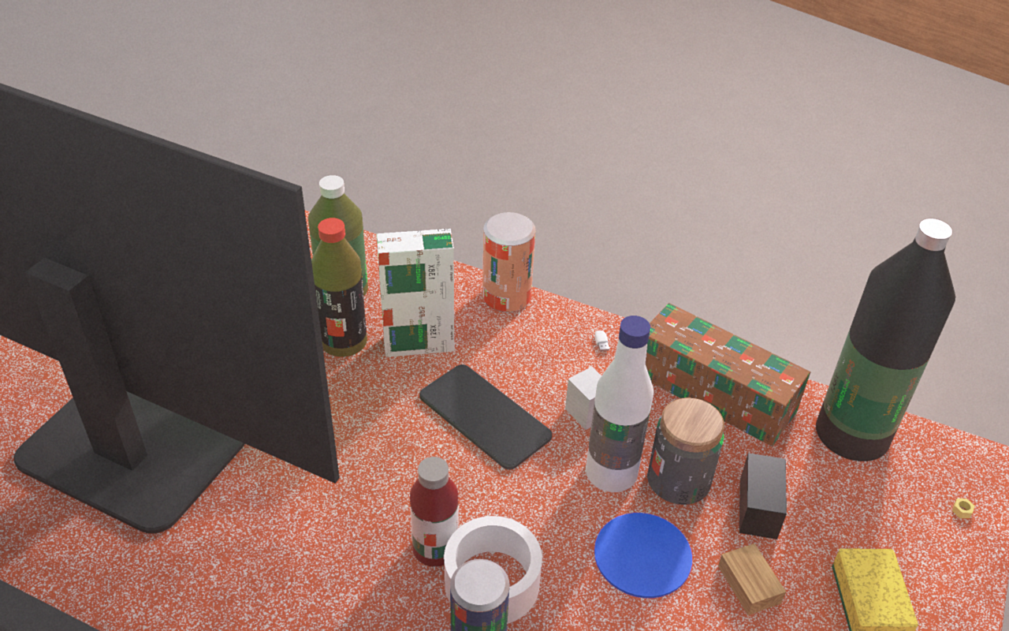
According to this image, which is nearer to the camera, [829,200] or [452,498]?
[452,498]

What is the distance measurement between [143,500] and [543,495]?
437 millimetres

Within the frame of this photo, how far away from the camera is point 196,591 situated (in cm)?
104.7

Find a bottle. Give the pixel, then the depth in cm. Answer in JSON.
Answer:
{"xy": [433, 511], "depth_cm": 101.2}

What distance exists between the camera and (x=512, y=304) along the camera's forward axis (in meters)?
1.349

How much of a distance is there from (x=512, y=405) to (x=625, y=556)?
0.779 feet

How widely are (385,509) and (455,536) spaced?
11.4 cm

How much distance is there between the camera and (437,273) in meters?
1.212

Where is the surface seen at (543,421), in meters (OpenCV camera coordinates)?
(0.047, 0.127, 1.226)

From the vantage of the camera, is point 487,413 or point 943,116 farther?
point 943,116

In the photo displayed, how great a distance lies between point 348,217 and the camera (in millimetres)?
1283

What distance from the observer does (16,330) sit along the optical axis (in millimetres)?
1118

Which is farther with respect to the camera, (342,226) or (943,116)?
(943,116)

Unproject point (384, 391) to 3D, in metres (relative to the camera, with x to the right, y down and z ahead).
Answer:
(-0.147, 0.093, 1.254)

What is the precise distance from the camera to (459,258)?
239.7 centimetres

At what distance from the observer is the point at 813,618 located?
1.046 m

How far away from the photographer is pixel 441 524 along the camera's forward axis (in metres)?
1.028

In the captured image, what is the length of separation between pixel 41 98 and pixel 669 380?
29.80 inches
